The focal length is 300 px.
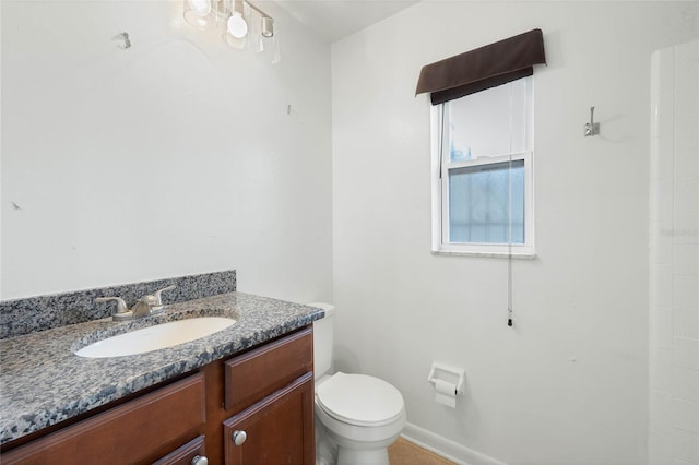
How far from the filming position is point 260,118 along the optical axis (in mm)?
1635

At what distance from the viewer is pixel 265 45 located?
1608 millimetres

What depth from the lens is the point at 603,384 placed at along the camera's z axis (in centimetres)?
128

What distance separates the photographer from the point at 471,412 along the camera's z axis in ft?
5.28

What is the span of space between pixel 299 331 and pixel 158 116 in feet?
3.43

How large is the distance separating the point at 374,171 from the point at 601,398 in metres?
1.57

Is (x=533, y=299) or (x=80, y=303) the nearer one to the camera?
(x=80, y=303)

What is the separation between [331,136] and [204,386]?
1720mm

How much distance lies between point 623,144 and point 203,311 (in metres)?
1.81

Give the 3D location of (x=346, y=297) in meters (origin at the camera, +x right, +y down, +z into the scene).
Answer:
(-0.02, 0.45, 2.08)

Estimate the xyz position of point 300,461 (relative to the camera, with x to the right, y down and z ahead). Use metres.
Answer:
(-0.17, 0.81, 1.07)

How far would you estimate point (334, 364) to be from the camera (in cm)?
215

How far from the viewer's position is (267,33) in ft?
4.77

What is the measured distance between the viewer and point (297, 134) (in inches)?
72.9

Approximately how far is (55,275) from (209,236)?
54 cm

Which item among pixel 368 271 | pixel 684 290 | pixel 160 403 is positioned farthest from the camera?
pixel 368 271

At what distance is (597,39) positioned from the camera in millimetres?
1260

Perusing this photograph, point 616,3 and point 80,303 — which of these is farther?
point 616,3

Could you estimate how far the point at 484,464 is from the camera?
1.55 m

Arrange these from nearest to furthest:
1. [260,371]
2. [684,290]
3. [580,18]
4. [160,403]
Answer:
[160,403] < [260,371] < [684,290] < [580,18]

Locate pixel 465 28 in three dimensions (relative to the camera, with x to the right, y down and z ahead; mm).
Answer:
(612, -1072, 1582)

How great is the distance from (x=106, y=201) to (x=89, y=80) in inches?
16.7

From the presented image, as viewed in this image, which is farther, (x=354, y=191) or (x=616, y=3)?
(x=354, y=191)
